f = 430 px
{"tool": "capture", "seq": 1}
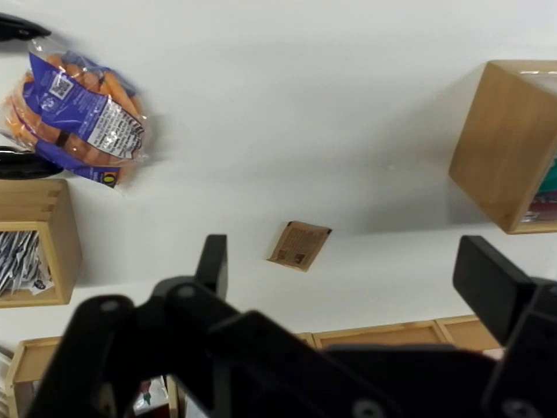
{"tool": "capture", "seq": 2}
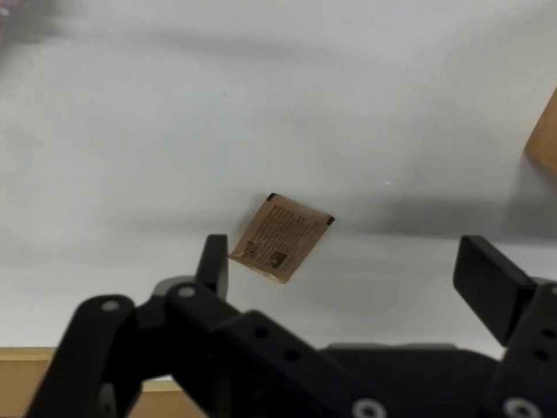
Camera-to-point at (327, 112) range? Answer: about 23.8 centimeters
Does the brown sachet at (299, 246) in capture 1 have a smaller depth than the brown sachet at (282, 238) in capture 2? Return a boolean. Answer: false
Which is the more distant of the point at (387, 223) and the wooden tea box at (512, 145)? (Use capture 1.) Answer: the point at (387, 223)
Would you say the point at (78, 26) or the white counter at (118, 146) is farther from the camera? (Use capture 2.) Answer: the white counter at (118, 146)
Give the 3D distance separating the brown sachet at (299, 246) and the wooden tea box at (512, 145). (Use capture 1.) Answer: about 21.0 centimeters
